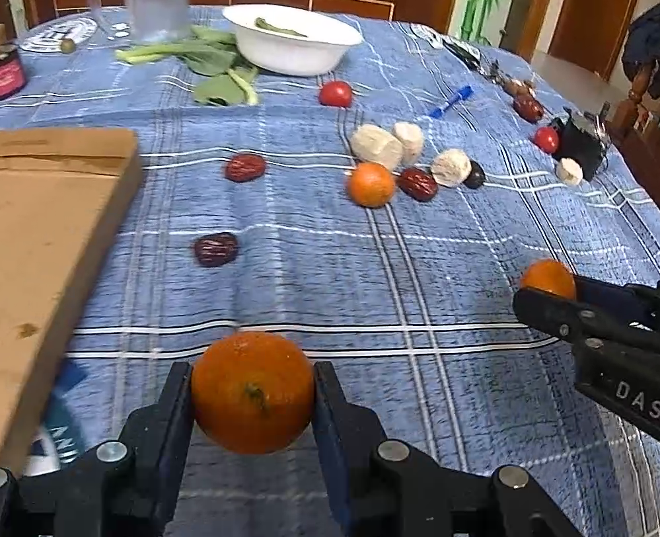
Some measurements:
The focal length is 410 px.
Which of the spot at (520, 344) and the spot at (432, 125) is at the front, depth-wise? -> The spot at (520, 344)
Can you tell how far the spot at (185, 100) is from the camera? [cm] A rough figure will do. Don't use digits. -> Thirty-four centimetres
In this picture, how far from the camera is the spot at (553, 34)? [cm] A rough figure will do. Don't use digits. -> Three hundred forty-two centimetres
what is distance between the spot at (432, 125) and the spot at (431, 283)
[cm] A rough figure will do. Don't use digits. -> Eighteen centimetres
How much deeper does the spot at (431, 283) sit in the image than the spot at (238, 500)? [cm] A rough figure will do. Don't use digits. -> Ten centimetres
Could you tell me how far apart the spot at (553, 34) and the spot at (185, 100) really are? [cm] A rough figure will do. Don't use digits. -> Four hundred seventy-three centimetres
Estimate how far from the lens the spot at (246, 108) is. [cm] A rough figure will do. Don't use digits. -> Thirty-one centimetres
